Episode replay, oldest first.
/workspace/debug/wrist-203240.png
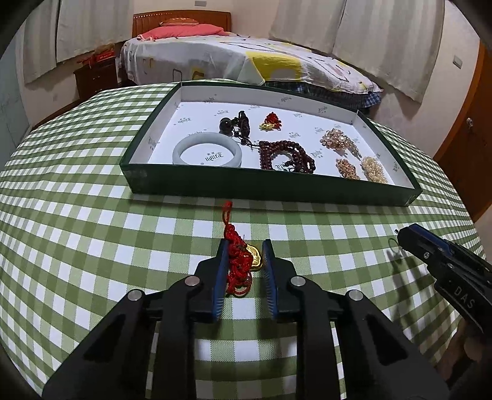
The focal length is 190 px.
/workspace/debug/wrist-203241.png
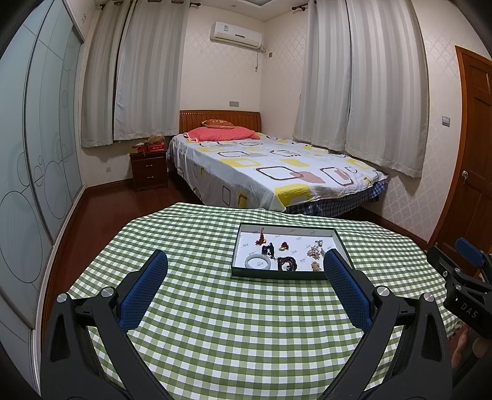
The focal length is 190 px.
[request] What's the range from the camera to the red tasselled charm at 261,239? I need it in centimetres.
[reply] 58.5 cm
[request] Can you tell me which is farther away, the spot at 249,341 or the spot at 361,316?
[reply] The spot at 249,341
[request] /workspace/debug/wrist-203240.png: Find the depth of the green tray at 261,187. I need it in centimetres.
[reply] 14.5 cm
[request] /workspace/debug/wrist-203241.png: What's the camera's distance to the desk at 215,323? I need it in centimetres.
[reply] 31.3 cm
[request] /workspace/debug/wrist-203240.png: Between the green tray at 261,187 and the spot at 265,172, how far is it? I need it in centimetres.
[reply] 1.8 cm
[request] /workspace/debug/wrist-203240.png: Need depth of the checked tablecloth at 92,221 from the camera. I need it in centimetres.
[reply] 11.9 cm
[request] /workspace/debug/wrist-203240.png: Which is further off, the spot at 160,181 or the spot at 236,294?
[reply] The spot at 160,181
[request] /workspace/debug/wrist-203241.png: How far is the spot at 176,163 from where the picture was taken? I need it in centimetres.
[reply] 202.6 cm
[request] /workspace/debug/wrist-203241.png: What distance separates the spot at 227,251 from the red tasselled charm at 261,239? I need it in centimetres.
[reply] 12.1 cm
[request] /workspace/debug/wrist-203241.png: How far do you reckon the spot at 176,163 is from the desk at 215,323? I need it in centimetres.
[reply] 196.7 cm
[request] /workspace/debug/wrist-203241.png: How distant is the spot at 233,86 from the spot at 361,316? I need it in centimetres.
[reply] 308.5 cm
